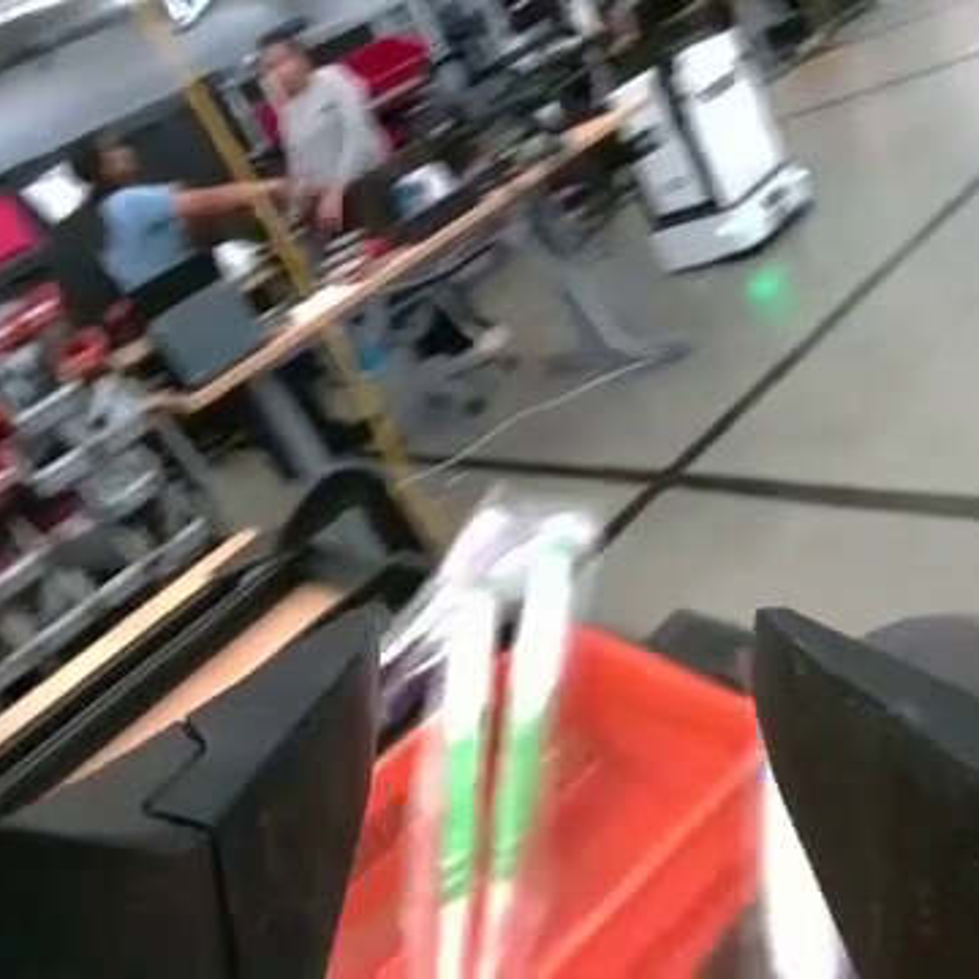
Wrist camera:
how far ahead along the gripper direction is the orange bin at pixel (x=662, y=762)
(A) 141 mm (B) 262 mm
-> (A)
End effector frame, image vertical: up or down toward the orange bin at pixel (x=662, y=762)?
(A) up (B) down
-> (B)
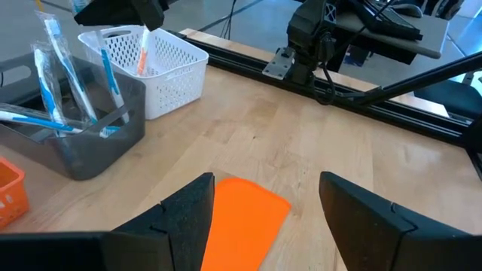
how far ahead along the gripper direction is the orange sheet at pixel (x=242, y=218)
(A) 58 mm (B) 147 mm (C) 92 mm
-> (B)
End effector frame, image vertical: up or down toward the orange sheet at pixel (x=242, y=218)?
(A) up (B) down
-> (B)
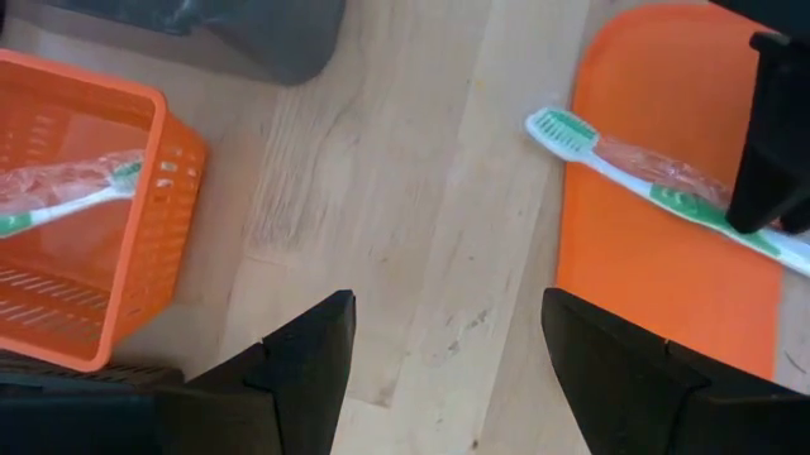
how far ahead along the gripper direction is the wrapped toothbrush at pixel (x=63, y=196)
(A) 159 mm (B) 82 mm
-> (B)
